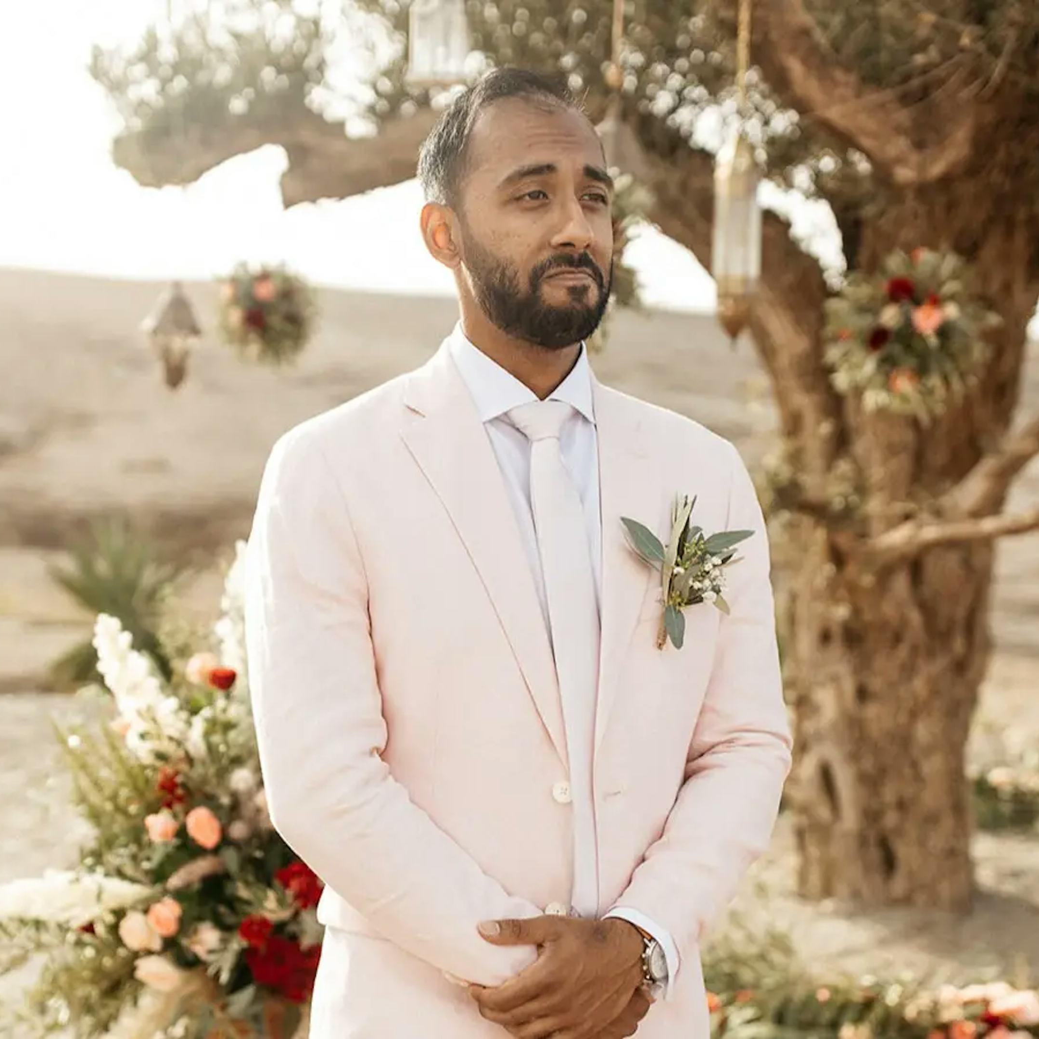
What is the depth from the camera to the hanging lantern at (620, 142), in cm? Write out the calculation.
Opposite edges: (611, 98), (637, 178)
Real size across the view ≈ 27.1 cm
Size in the image = √((637 − 611)² + (178 − 98)²) = 84 px
Focal length ≈ 1600 px
Depth = focal length × real size / size in the image = 1600 × 27.1 / 84 = 516.2 cm
